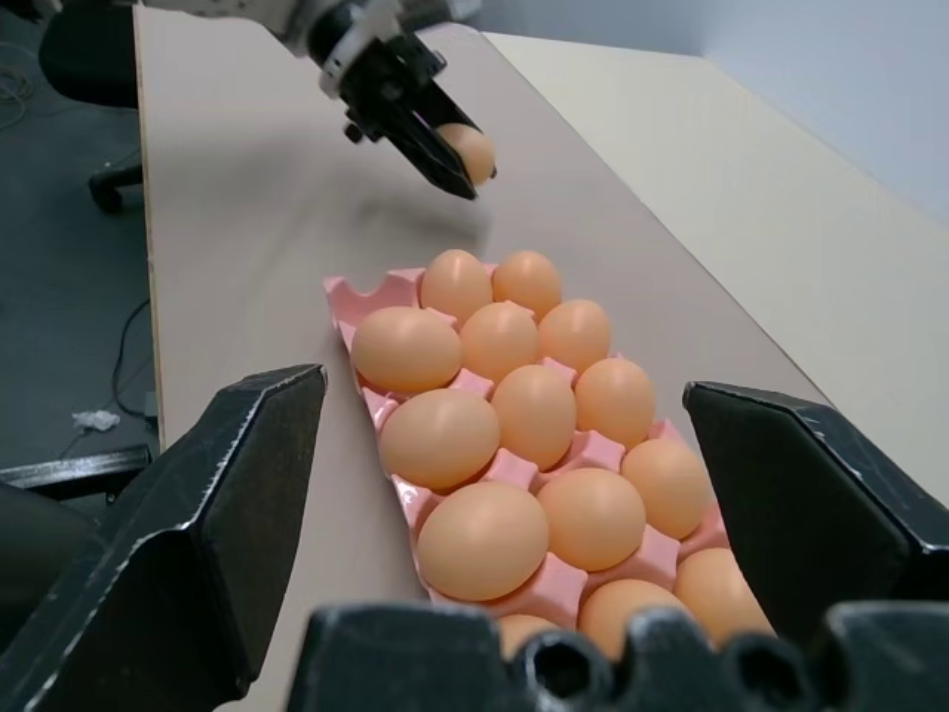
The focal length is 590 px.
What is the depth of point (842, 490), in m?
0.065
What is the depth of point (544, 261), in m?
0.333
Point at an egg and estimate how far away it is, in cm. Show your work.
Pixel: (482, 540)
Edge pixels: (436, 588), (529, 495)
Span in pixels = √((529 − 436)² + (588 − 495)²) = 132 px
True span ≈ 4.5 cm
Depth = focal length × true span ÷ span in pixels = 590 × 4.5 ÷ 132 = 20.1 cm
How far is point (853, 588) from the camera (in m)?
0.064
